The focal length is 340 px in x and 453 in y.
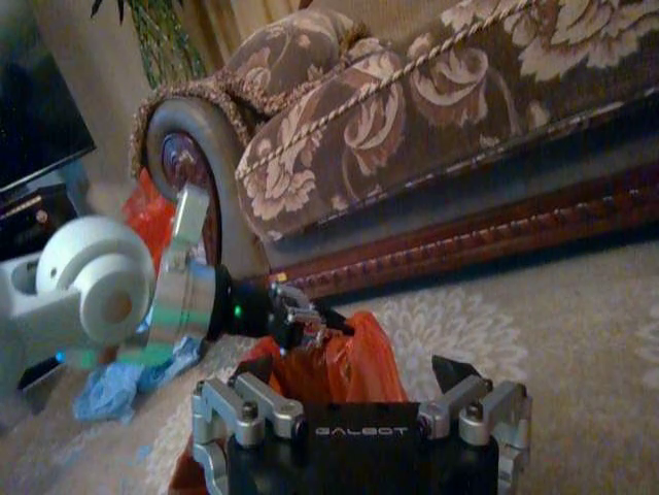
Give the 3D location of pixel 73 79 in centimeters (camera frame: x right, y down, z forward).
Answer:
(-155.5, -78.0, 198.9)

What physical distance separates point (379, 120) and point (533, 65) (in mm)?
270

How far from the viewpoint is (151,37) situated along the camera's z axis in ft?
5.69

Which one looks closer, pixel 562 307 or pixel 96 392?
pixel 562 307

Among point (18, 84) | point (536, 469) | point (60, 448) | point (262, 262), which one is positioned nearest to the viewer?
point (536, 469)

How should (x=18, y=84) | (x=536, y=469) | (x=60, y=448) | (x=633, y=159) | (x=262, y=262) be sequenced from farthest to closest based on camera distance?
(x=18, y=84) > (x=60, y=448) > (x=262, y=262) > (x=633, y=159) > (x=536, y=469)

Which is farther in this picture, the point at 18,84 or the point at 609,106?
the point at 18,84

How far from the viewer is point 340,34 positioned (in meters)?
1.24

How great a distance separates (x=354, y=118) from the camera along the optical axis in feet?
2.26

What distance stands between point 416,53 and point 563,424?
533 mm

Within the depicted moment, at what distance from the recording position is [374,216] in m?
0.82

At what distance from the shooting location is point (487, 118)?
1.941 feet

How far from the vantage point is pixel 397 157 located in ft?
2.20

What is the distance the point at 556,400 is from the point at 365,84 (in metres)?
0.55

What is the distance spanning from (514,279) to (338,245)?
0.44 metres

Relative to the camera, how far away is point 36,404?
4.829ft

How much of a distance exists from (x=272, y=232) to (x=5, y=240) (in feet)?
5.75

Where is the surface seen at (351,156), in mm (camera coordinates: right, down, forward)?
(39, -154, 707)

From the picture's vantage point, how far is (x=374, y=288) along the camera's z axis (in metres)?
1.03

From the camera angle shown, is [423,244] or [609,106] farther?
[423,244]

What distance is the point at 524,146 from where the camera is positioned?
0.60m

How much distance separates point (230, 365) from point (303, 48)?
72.7 centimetres

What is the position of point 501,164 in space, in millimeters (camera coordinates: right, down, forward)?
(349, -138, 690)
